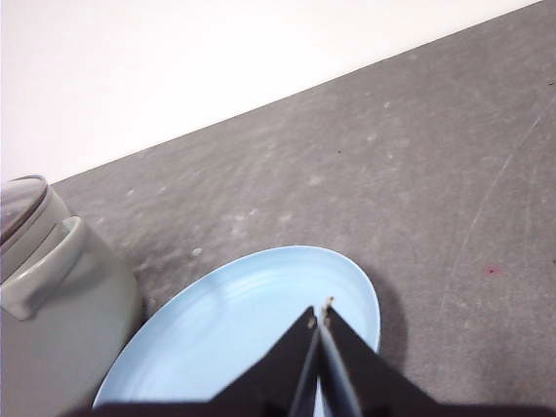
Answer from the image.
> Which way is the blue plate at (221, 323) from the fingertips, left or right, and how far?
From here, 8cm left.
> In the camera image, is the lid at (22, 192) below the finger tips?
No.
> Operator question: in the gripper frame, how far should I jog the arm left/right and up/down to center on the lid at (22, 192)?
It's 24cm left and 3cm down.
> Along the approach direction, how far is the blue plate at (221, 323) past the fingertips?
Estimated 18cm.
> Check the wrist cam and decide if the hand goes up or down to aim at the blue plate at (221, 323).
Direction: down.
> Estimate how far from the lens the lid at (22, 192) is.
The depth is 36cm.
